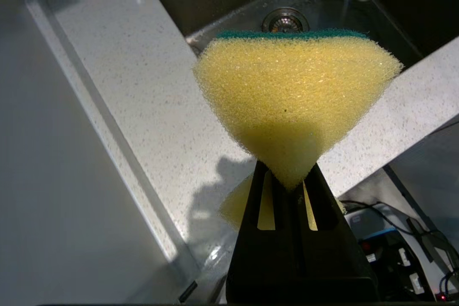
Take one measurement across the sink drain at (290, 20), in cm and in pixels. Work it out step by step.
True span ≈ 10.9 cm
Edges: (263, 20), (307, 20)
Span in pixels = 307 - 263 = 44 px
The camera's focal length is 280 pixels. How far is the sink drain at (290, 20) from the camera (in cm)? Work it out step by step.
Depth = focal length * true span / span in pixels = 280 * 10.9 / 44 = 69.4 cm
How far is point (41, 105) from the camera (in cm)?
26.3
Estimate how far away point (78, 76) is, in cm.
36.9
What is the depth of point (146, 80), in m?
0.413
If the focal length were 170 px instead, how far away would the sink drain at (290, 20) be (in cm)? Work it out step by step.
Depth = focal length * true span / span in pixels = 170 * 10.9 / 44 = 42.1 cm
